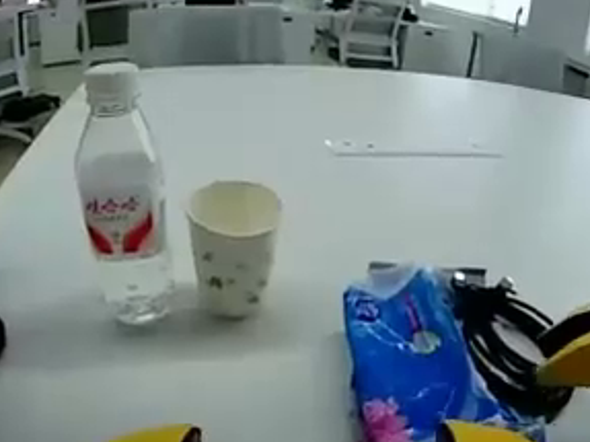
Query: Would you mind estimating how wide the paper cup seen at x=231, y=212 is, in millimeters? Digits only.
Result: 50
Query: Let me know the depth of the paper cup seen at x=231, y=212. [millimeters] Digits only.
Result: 311
